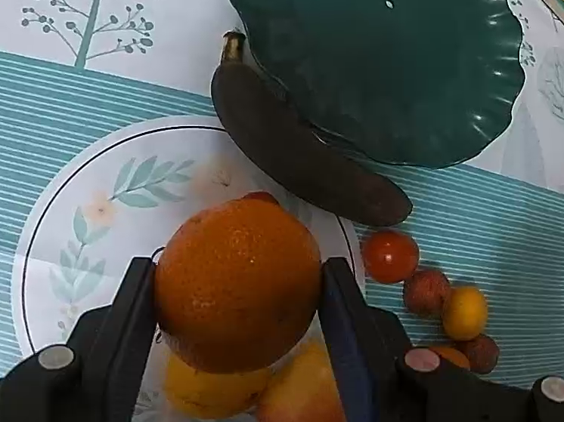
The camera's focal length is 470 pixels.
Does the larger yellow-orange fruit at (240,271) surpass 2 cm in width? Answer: yes
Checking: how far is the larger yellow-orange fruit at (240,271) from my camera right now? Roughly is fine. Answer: 10 cm
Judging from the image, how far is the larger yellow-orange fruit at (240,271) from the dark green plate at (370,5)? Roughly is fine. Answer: 26 cm
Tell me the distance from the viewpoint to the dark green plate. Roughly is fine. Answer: 31 cm
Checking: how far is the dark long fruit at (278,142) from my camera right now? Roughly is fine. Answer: 25 cm
